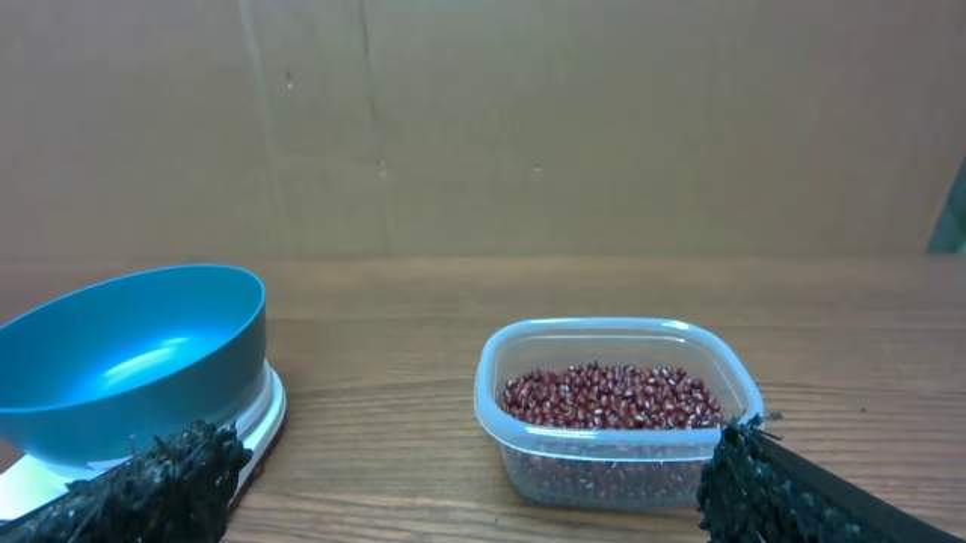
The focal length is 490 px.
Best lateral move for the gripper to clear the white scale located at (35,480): right.
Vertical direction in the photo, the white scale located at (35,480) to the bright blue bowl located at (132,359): up.
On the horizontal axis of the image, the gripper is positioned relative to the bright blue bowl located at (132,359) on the right.
